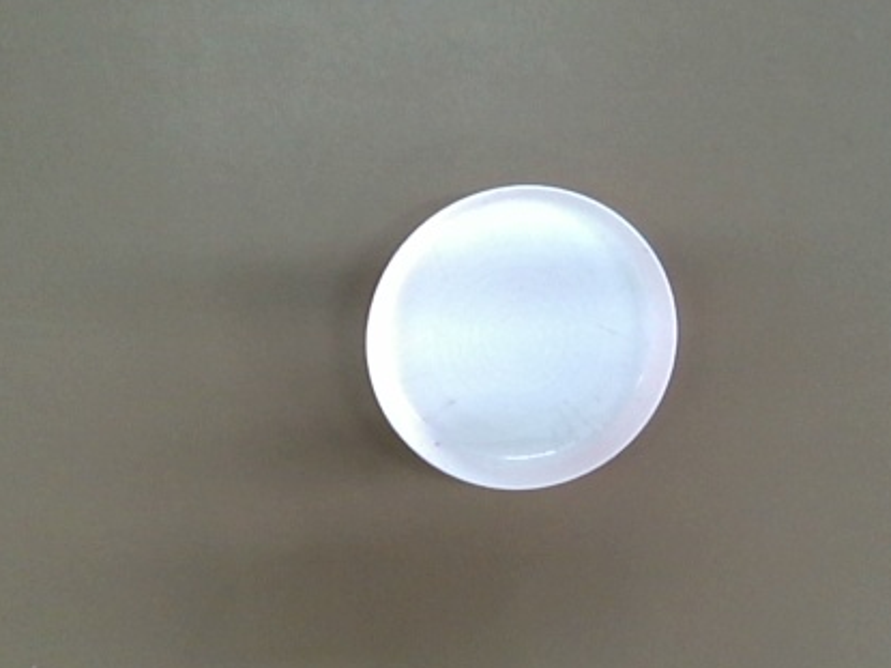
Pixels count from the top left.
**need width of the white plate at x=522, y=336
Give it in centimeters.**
18.7 centimeters

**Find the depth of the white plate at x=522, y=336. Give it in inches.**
20.1 inches

